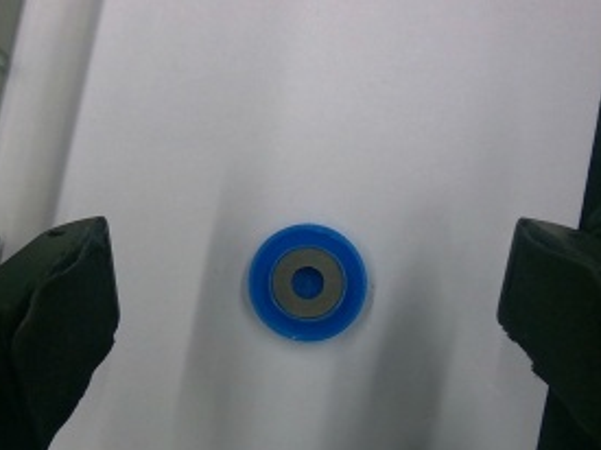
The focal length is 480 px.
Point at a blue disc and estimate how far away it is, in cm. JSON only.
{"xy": [307, 276], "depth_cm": 12.2}
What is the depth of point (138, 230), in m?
0.13
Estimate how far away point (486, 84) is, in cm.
12.7
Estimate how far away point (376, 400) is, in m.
0.12
